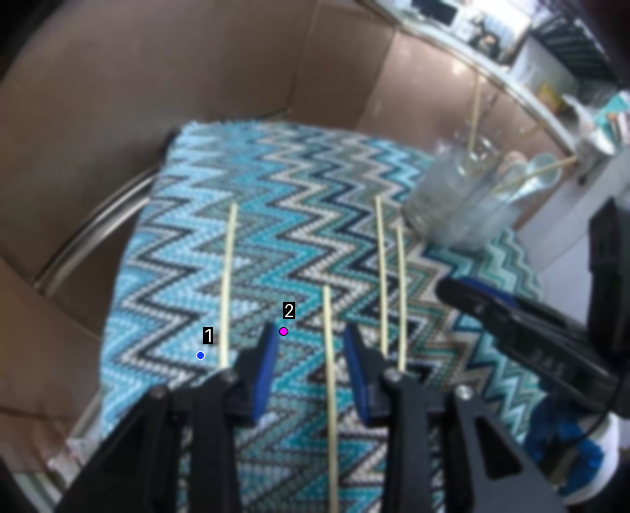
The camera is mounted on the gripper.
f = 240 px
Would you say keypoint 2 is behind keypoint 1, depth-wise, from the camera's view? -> Yep
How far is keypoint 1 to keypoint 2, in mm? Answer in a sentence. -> It comes to 60mm.
